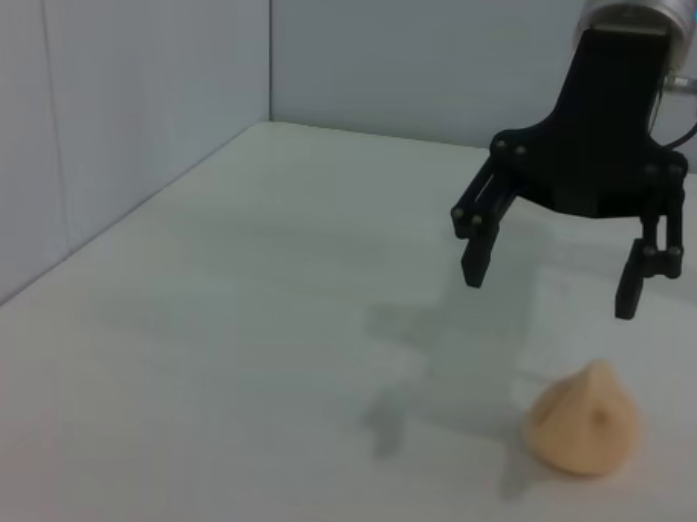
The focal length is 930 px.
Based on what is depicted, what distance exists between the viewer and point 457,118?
0.93 metres

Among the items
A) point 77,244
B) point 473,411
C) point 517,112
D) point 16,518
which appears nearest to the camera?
point 16,518

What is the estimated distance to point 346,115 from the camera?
956 millimetres

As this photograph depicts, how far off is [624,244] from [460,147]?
9.38 inches

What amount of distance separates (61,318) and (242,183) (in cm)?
26.9

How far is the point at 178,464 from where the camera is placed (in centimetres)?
47.1

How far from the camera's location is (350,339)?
0.59m

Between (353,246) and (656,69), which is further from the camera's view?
(353,246)

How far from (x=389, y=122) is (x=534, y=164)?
1.625 feet

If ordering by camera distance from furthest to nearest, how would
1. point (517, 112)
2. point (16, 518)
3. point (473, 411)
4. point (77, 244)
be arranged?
point (517, 112) > point (77, 244) > point (473, 411) > point (16, 518)

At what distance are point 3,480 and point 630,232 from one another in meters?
0.53

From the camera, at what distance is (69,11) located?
0.60 metres

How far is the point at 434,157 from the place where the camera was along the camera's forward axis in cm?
91.0

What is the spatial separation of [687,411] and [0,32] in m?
0.45

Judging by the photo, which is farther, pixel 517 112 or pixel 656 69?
pixel 517 112

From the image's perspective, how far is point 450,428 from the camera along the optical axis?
51.4cm

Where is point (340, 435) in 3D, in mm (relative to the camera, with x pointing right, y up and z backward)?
(-5, -95, -501)

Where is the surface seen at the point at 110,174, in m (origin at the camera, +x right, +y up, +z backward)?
(-0.178, 0.065, -0.696)

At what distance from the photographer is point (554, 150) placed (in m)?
0.46

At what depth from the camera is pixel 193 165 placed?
83.9 centimetres

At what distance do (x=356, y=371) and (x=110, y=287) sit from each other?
19.0 cm

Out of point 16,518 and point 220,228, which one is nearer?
point 16,518

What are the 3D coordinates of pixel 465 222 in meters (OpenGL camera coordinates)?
(0.059, 0.020, -0.469)
